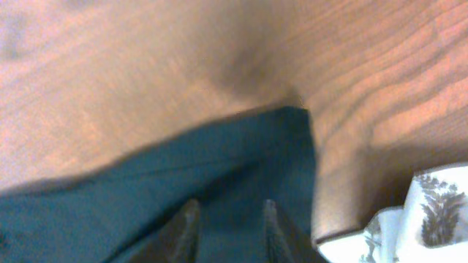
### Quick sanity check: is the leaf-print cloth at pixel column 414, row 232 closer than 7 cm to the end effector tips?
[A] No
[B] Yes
[A]

